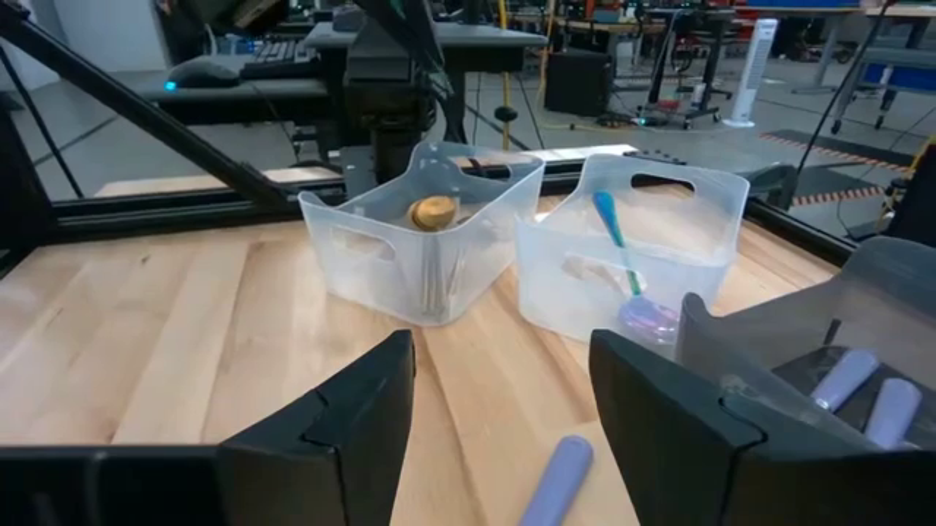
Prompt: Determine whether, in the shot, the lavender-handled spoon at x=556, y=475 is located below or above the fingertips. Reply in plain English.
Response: In the shot, the lavender-handled spoon at x=556, y=475 is below the fingertips.

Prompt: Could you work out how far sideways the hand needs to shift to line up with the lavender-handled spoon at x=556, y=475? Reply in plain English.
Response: The left/right gap between the gripper fingers and the lavender-handled spoon at x=556, y=475 measures 3.5 cm right.

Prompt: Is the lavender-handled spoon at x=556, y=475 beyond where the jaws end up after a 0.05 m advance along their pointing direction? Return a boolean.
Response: True

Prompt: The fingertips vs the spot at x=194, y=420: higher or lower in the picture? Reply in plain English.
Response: The fingertips are higher in the picture.

